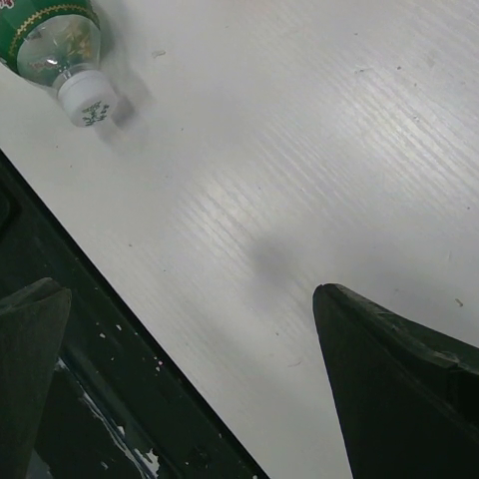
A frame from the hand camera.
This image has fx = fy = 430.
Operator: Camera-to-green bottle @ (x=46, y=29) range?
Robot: The green bottle @ (x=46, y=29) appears at a camera distance of 0.232 m.
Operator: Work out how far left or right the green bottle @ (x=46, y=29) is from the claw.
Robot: In the left-right direction, the green bottle @ (x=46, y=29) is displaced from the claw by 0.079 m to the left.
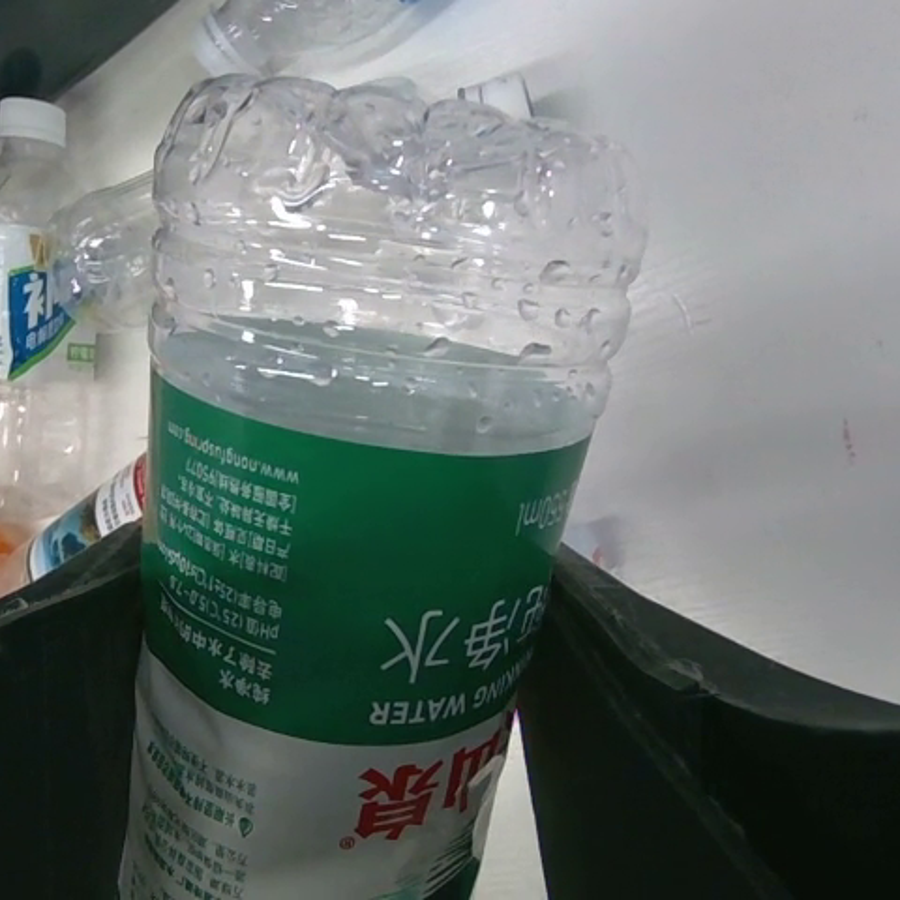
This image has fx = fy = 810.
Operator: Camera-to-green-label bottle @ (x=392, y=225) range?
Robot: The green-label bottle @ (x=392, y=225) appears at a camera distance of 0.098 m.
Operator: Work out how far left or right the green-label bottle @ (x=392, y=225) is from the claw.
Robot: In the left-right direction, the green-label bottle @ (x=392, y=225) is displaced from the claw by 0.008 m to the right.
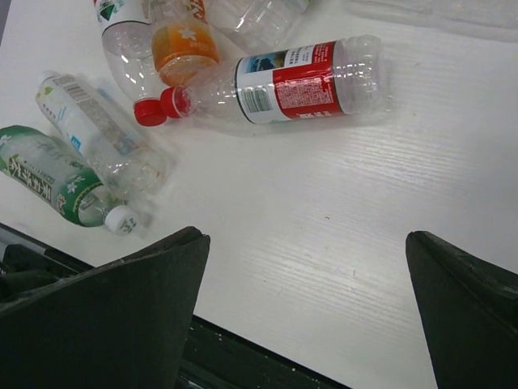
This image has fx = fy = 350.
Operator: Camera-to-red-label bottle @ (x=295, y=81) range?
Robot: The red-label bottle @ (x=295, y=81) appears at a camera distance of 0.290 m.
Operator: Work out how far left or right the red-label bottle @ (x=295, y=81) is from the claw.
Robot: In the left-right direction, the red-label bottle @ (x=295, y=81) is displaced from the claw by 0.012 m to the left.
